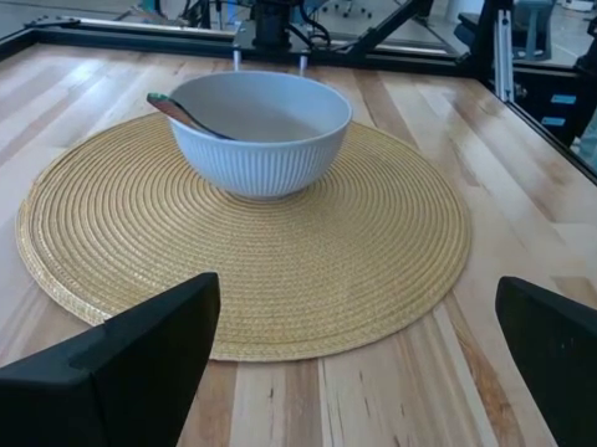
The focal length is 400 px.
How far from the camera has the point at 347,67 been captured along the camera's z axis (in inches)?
28.43

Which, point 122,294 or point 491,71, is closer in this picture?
point 122,294

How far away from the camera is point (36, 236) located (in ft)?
1.028

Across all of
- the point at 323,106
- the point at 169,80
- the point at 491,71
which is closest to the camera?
the point at 323,106

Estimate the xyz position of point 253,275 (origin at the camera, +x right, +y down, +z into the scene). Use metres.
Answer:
(-0.032, 0.037, 0.294)

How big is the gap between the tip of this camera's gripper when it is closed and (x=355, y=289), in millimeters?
183

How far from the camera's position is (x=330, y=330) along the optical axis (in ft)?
0.847

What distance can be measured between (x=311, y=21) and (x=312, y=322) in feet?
1.959

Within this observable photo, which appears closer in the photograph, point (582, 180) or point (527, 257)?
point (527, 257)

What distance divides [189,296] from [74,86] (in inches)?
22.58

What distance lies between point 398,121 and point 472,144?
103mm

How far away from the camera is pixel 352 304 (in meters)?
0.277

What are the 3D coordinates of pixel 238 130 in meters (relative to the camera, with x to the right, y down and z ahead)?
(-0.061, -0.095, 0.420)

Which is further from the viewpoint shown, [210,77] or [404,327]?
[210,77]

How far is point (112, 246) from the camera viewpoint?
0.310 metres

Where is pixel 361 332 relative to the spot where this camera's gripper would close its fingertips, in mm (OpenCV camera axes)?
(22, 51, 150)

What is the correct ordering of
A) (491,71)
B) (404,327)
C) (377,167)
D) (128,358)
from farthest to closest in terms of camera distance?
(491,71) > (377,167) > (404,327) > (128,358)

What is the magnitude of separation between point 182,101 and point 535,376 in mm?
357

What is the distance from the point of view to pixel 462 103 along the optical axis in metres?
0.619

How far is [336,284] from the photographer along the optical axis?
29.0cm

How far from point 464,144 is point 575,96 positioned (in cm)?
43.2

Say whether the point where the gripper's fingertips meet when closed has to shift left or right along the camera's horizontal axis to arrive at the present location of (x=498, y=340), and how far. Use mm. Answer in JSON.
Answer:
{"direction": "right", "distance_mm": 114}

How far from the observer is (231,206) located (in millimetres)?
358

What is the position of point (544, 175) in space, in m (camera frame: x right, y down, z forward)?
(0.286, -0.056, 0.446)

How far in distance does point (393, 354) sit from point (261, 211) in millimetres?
169

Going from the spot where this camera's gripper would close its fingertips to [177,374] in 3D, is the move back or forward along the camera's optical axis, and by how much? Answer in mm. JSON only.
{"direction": "back", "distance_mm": 23}

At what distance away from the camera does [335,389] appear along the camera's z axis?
0.744 feet
